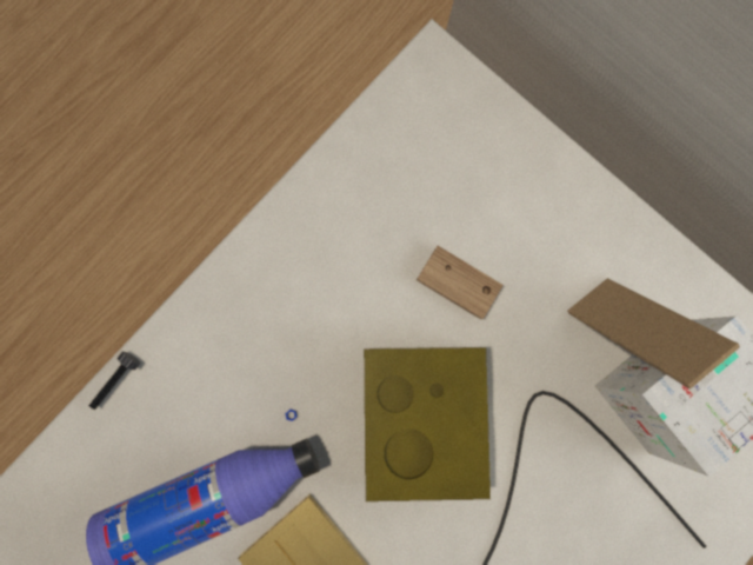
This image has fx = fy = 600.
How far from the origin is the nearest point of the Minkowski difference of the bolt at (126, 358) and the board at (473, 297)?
25.7 cm

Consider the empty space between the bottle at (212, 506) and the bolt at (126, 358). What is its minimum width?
8.2 cm

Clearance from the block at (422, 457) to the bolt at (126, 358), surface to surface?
19.8 cm

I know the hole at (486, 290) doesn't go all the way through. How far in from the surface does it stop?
1.4 cm

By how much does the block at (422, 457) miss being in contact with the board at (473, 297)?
2.6 cm

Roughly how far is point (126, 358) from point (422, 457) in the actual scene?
26.9 cm

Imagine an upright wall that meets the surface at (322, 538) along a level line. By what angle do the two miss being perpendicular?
0 deg

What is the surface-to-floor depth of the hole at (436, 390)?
0.4 cm

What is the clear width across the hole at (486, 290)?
0.8 cm

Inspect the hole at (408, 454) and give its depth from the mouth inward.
0.8 cm

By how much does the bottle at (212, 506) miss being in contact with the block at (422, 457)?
3.8 cm

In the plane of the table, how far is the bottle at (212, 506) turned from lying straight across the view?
23 deg

